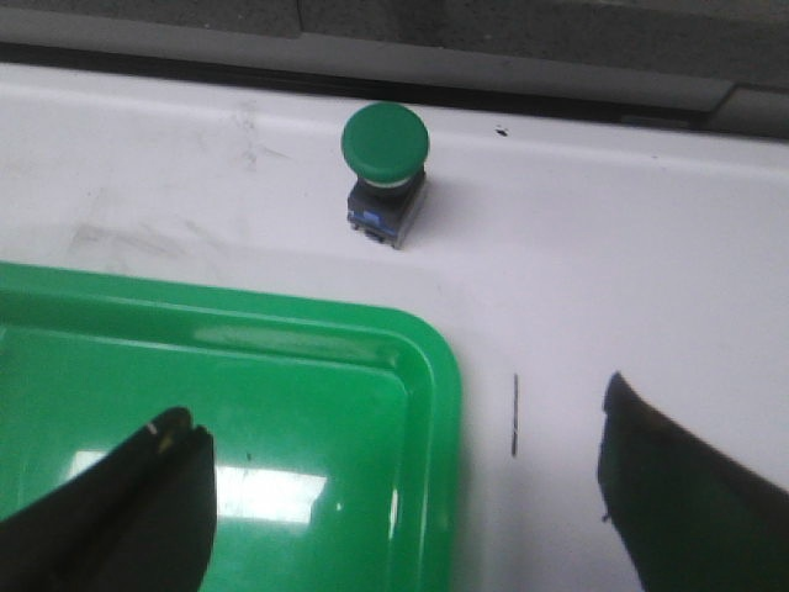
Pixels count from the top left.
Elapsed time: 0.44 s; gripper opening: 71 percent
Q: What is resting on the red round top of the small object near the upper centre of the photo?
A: The round top of that small object is green rather than red, and nothing is resting on it.
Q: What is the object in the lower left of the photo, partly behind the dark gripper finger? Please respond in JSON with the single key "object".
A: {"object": "green tray"}
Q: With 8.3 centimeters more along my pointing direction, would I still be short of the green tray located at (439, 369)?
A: yes
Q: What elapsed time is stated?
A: 0.44 s
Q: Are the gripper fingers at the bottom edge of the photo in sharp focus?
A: No, the gripper fingers appear dark and blurred.
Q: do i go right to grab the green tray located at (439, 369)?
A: yes
